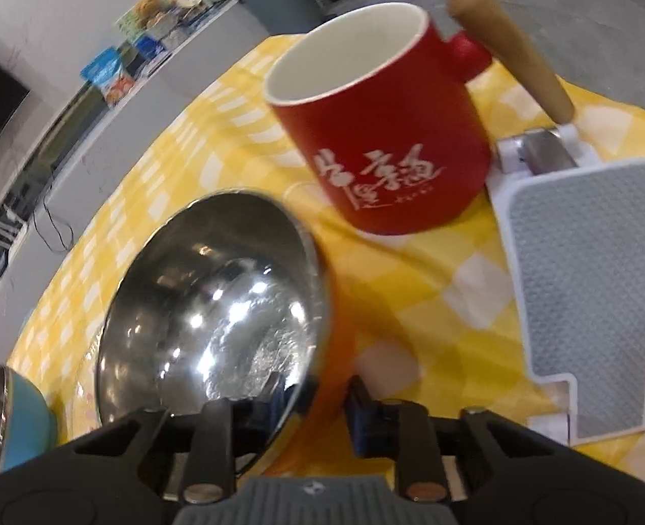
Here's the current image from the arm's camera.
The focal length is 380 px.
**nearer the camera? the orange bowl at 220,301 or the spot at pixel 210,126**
the orange bowl at 220,301

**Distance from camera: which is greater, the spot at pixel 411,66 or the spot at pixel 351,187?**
the spot at pixel 351,187

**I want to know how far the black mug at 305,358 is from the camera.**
not in view

